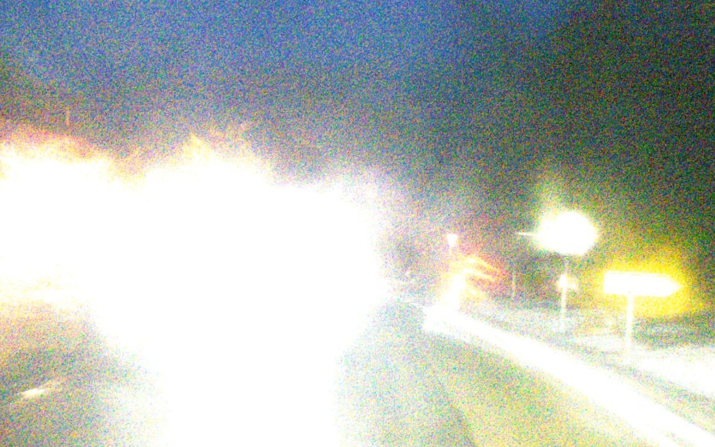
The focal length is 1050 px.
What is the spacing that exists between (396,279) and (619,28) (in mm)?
53434

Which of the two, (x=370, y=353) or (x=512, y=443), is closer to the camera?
(x=512, y=443)

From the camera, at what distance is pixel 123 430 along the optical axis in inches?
393

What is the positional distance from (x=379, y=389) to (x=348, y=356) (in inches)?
192

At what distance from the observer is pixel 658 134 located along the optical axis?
2259cm

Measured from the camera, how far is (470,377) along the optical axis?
1463 centimetres

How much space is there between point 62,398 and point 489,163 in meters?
12.9

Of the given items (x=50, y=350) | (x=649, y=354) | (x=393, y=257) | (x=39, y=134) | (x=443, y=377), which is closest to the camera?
(x=443, y=377)

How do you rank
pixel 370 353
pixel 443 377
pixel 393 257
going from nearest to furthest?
pixel 443 377 → pixel 370 353 → pixel 393 257

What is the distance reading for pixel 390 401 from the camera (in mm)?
11939

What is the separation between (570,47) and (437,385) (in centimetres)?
1358

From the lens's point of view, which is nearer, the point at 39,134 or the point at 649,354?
the point at 649,354

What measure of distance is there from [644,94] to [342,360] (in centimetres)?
981

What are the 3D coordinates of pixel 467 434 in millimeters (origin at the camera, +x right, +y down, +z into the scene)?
(988, 1813, 9327)

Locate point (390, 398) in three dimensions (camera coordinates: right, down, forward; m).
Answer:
(0.38, 1.95, 12.24)

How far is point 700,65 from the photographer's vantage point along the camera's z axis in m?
23.0

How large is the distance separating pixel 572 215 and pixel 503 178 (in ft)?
5.71

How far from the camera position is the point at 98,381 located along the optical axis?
1440cm

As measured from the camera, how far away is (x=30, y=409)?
11.6m

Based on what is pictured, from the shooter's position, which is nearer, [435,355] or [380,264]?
[435,355]

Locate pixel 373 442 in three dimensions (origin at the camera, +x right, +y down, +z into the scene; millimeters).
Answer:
(140, 1844, 9223)

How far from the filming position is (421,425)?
1006 cm

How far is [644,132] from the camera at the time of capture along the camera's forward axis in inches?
983
